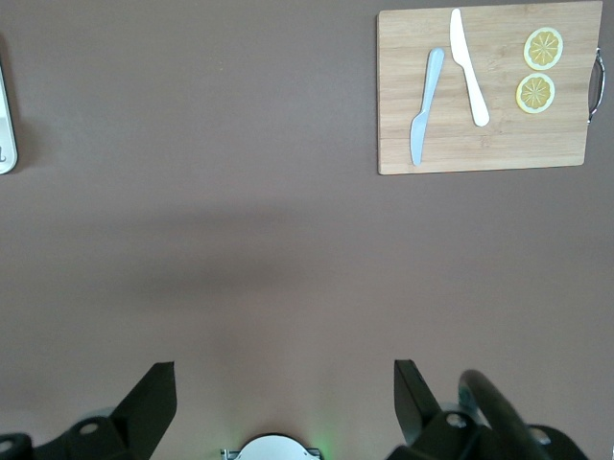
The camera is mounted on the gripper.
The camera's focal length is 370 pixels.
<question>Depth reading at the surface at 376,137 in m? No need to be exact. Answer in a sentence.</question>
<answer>From where the picture was taken, the surface at 376,137 is about 0.59 m away.</answer>
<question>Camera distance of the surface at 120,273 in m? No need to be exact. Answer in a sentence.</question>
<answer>By my estimate, the surface at 120,273 is 0.63 m from the camera.</answer>
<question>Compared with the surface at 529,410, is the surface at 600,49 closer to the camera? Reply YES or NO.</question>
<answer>YES</answer>
